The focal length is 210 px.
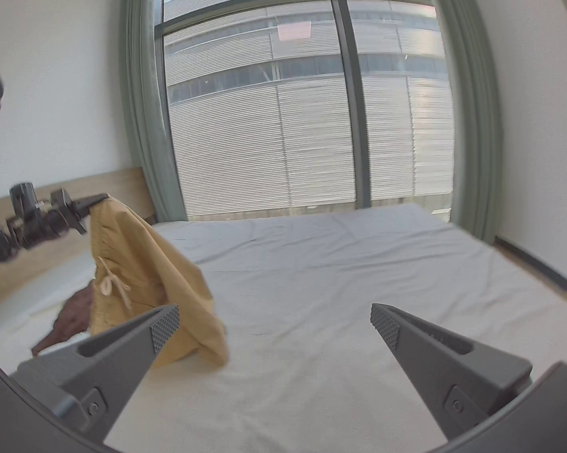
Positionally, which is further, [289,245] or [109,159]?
[109,159]

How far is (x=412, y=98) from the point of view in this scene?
1.128 metres

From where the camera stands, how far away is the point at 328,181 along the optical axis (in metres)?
1.482

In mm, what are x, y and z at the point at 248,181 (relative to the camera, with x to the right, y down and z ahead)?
(-265, -336, 1508)

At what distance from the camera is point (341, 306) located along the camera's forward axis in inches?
22.16

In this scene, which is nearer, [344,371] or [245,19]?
[344,371]

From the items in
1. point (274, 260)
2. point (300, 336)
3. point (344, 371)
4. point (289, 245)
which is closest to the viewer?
point (344, 371)

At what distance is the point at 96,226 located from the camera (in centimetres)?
31.8

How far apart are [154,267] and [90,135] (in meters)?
1.307

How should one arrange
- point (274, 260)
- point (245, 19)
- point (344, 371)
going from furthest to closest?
1. point (245, 19)
2. point (274, 260)
3. point (344, 371)

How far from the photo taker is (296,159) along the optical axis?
4.725 feet

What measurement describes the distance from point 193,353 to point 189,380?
0.078 meters

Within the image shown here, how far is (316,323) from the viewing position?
1.701ft

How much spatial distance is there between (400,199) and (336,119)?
738mm

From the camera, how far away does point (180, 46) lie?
1.182m

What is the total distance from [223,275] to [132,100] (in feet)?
4.881

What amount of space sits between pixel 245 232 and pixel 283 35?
56.74 inches

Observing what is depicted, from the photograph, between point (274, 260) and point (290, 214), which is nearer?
point (274, 260)

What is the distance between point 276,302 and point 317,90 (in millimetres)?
1380

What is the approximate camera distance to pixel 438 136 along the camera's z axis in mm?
1184

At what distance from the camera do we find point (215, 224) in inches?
54.56

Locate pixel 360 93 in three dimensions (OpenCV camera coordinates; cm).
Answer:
(51.3, -84.4, 113.0)

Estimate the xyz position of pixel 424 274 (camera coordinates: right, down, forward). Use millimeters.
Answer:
(474, 170, 616)
